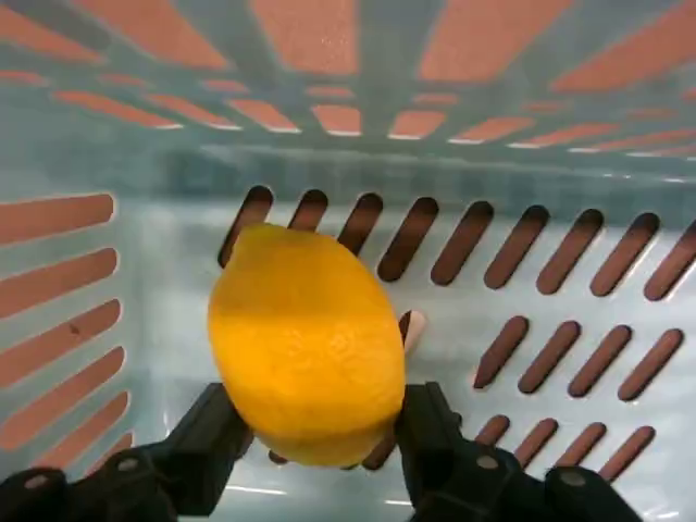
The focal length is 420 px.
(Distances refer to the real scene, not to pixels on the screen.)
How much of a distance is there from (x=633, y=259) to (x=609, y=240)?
13 millimetres

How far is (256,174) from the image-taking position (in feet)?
0.538

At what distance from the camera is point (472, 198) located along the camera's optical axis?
6.48 inches

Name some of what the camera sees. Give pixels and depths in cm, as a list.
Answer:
- yellow fruit (308,342): 10.8 cm

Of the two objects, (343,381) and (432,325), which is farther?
(432,325)

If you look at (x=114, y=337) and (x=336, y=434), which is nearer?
(x=336, y=434)

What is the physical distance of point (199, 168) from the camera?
0.164 m

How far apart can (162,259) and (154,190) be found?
0.090ft

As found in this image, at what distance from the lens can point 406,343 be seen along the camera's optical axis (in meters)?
0.180

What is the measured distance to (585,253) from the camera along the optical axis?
16.8cm

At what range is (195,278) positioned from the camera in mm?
174

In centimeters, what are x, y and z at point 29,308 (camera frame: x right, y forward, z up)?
(-9.1, 11.8, -1.2)

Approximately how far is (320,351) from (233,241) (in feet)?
0.268

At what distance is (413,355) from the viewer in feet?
0.594

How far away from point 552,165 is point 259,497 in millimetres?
193

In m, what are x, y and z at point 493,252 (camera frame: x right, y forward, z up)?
(0.057, 0.169, 0.005)

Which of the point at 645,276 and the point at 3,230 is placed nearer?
the point at 3,230

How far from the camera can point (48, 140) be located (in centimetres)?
11.7
